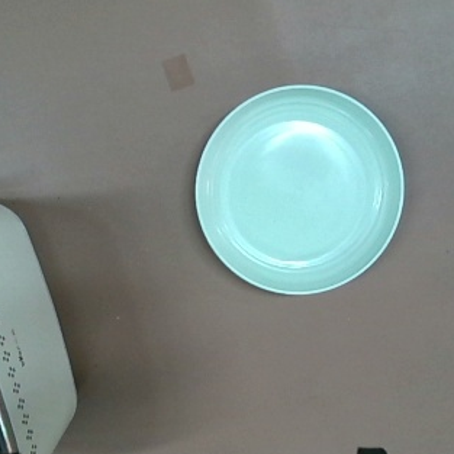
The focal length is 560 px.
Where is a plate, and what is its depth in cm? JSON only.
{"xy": [300, 182], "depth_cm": 55.0}
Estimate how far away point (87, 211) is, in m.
0.558
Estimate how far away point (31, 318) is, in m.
0.492
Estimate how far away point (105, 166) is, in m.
0.552
